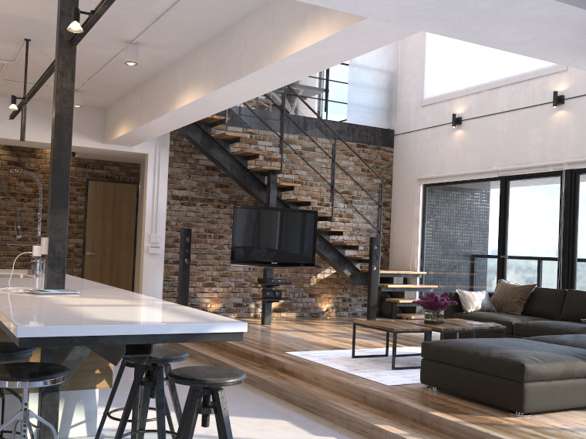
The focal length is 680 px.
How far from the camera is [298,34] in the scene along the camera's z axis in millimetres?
4274

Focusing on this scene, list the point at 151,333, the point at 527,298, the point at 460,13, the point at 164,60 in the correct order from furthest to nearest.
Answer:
the point at 527,298 → the point at 164,60 → the point at 460,13 → the point at 151,333

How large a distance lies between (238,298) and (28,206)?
10.9 feet

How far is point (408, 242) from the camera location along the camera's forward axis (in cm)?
1038

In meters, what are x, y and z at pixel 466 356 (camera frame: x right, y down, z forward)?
(1.19, 0.94, 4.65)

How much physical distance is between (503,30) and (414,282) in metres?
7.28

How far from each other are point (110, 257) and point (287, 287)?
2769 millimetres

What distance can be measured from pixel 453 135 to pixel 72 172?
18.3ft

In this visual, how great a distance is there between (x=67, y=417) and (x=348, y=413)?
5.92ft

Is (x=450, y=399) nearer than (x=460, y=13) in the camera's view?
No

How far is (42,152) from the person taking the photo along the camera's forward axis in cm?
996

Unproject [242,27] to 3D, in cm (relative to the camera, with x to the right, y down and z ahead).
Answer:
(-37, -140, 503)

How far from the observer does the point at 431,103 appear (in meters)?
10.1

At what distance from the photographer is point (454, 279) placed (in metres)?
9.54

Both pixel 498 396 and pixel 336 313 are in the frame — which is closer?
pixel 498 396

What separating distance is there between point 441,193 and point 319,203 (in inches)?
70.0

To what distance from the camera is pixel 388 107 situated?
10732 mm

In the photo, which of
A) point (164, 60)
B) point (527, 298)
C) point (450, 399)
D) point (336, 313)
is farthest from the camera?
point (336, 313)

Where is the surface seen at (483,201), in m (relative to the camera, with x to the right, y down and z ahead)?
(2.54, -0.24, 9.15)

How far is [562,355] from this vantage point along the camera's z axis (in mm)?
4502

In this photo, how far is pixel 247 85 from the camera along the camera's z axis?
5.20m

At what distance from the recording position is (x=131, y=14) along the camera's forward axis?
505 cm

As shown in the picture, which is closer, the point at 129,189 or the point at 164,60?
the point at 164,60
